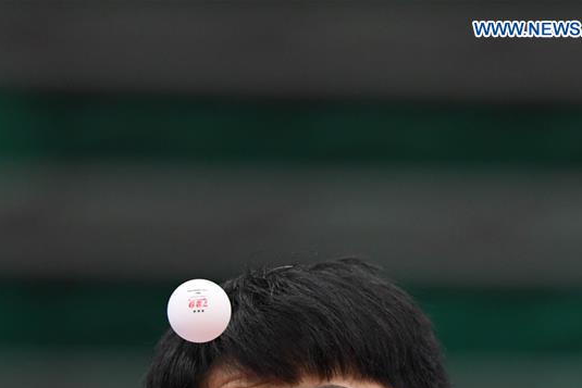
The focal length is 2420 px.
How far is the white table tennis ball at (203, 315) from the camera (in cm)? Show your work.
Endpoints: (166, 310), (232, 310)
True span ≈ 17.4 cm
Span in pixels = 232 - 166 = 66 px
Depth = focal length × true span / span in pixels = 2420 × 17.4 / 66 = 638.0 cm
